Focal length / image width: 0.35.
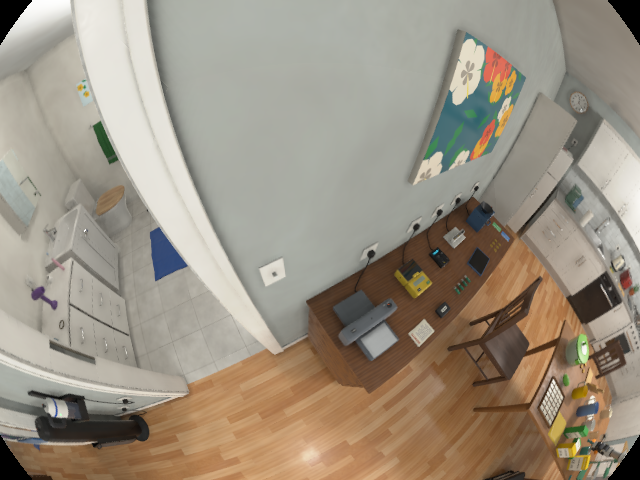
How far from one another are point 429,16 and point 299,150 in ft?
1.29

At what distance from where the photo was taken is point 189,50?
162 millimetres

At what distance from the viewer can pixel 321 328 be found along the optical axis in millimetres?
1012

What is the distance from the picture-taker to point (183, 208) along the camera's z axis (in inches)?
12.03

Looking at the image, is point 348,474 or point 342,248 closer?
point 342,248

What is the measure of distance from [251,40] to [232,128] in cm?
12.8

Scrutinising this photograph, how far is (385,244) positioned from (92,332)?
6.711 ft

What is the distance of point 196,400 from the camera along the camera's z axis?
1.24m

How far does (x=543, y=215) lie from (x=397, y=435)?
309.0 centimetres

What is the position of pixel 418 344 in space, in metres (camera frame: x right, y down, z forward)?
(0.441, 0.468, 0.871)

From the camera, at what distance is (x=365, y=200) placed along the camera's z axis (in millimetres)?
632

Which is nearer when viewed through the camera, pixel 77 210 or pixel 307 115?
pixel 307 115

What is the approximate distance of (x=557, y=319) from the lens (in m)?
1.66

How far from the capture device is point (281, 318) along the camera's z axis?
3.279 ft

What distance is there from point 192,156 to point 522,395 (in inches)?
115.90

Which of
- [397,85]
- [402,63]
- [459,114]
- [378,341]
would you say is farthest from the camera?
[378,341]

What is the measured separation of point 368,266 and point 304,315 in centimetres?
43.1

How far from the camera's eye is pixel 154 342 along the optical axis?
4.752ft

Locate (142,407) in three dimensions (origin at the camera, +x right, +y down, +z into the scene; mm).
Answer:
(-1404, 1325, 1029)

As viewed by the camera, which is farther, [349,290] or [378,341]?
[349,290]

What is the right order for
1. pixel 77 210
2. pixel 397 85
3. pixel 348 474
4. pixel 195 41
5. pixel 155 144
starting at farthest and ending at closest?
pixel 77 210 > pixel 348 474 > pixel 397 85 > pixel 155 144 > pixel 195 41

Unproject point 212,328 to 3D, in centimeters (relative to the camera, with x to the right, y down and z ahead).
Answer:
(-88.0, 72.5, 160.8)

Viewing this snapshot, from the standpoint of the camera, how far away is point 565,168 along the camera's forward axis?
1.41 meters
